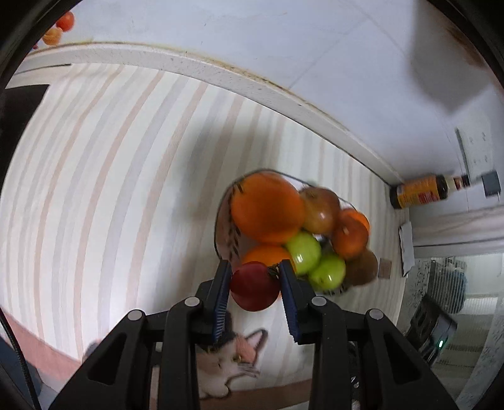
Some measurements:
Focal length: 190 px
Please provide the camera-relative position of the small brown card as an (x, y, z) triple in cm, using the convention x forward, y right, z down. (38.9, 33.1, 12.4)
